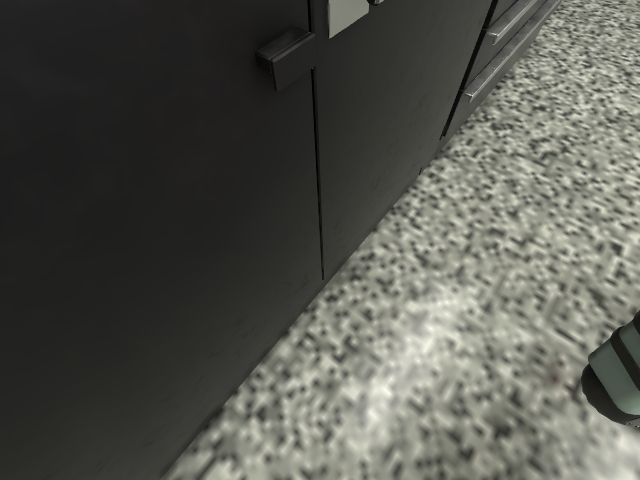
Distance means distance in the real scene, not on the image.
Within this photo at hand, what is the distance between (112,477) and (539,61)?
203.9 centimetres

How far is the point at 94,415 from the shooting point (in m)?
0.328

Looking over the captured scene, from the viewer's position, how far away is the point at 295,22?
259 mm

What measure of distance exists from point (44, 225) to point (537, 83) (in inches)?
69.76

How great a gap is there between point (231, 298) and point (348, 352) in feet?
1.554

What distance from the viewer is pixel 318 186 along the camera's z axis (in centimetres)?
46.1

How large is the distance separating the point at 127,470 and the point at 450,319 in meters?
0.753

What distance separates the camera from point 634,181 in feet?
3.522

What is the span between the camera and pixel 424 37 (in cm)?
46.9

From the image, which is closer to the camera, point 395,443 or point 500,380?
point 395,443

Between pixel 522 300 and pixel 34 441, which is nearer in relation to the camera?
pixel 34 441

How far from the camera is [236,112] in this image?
0.261 metres

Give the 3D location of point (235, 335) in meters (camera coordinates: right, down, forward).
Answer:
(-0.137, 0.155, 0.507)

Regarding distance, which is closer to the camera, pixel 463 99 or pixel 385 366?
pixel 385 366

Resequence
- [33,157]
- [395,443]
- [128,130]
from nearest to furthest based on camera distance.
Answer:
[33,157]
[128,130]
[395,443]

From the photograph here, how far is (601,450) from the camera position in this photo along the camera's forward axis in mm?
684

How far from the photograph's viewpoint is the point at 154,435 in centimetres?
46.7

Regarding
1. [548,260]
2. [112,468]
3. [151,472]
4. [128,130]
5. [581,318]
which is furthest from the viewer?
[548,260]

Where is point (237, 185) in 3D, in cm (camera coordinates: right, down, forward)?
(-8.2, -5.4, 31.2)

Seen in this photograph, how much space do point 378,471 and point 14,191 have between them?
0.787 metres

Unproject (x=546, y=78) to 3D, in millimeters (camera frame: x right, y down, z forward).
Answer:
(1011, -721, 1393)

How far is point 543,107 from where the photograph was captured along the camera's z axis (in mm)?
1290

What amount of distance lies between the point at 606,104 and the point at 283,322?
5.205 ft
